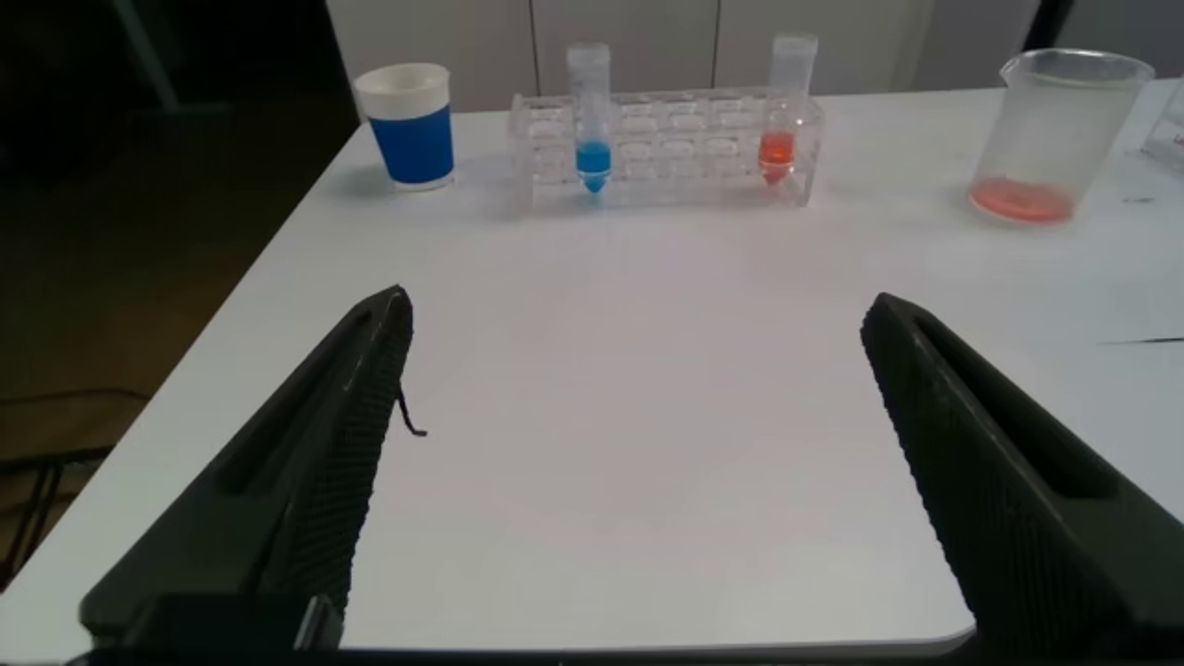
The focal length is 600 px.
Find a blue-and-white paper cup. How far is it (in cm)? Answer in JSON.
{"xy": [400, 89], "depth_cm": 51.9}
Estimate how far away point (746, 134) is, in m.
0.47
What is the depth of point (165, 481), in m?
0.31
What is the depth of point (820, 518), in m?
0.27
